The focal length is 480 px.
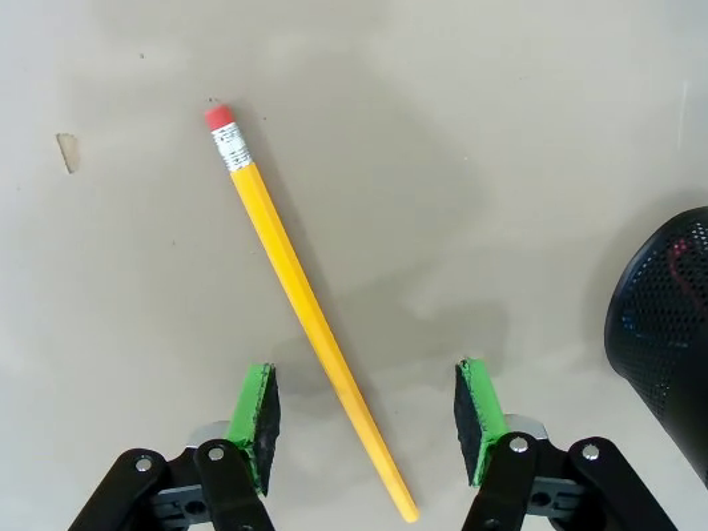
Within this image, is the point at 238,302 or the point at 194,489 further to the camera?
the point at 238,302

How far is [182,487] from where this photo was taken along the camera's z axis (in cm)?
9.3

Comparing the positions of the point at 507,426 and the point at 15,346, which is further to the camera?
the point at 15,346

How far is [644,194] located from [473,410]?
0.307 ft

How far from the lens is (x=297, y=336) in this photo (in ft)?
0.51

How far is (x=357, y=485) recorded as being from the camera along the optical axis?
0.19 meters

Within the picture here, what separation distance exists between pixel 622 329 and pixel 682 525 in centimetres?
24.8

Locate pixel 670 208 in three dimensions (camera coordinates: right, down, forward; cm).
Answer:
(11.2, -2.0, 14.5)

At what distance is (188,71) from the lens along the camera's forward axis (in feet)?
0.38

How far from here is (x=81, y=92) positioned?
115 millimetres

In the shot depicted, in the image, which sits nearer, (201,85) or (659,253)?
(201,85)

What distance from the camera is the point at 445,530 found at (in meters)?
0.21

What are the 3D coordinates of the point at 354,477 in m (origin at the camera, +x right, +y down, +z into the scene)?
(0.000, 0.087, 0.186)

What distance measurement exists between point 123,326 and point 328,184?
0.08 m

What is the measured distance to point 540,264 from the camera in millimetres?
149

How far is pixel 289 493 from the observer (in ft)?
0.62

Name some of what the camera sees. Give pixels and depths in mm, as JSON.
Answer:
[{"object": "yellow pencil", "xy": [308, 297], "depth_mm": 143}]

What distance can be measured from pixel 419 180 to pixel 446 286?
0.04 m
